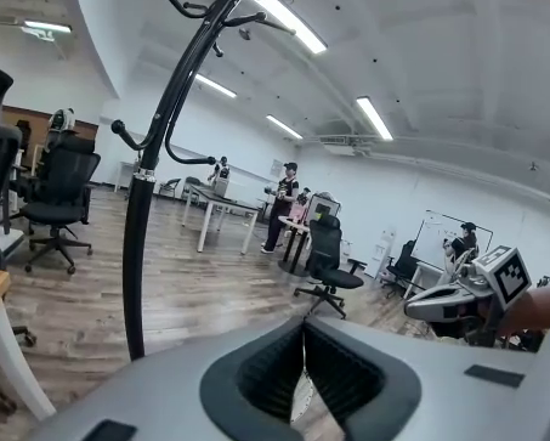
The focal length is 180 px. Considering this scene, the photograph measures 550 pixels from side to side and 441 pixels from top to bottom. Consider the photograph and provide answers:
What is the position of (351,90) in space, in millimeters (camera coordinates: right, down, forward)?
(1432, -2603, 2992)

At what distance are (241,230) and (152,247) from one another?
7.448 ft

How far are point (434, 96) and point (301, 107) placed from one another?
2.969 meters

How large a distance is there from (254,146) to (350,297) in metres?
4.913

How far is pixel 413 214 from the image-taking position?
3.308m

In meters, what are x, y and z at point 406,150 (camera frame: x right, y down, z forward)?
(2.958, -1.677, 3.425)

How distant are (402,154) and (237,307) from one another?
432.4 cm

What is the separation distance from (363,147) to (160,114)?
4727 millimetres

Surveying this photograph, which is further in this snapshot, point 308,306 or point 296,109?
point 296,109

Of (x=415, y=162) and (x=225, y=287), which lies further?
(x=415, y=162)

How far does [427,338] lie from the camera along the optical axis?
1.533 m

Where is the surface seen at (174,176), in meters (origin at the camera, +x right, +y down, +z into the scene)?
(-2.677, -1.163, 4.568)

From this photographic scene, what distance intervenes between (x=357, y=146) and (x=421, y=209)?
2.192 meters

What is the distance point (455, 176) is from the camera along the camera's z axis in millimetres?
2706

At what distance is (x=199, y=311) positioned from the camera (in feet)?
4.248

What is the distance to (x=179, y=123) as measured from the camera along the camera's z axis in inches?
163.28

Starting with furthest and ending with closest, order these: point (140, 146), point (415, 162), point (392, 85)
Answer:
1. point (415, 162)
2. point (392, 85)
3. point (140, 146)

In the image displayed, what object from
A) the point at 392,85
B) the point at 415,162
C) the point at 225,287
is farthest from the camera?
the point at 415,162

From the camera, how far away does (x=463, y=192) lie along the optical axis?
2.564 metres

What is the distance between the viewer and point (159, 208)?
12.044 ft

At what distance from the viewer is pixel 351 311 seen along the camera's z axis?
192.8 cm

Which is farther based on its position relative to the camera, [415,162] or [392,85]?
[415,162]

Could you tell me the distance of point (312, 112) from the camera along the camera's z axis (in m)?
4.234
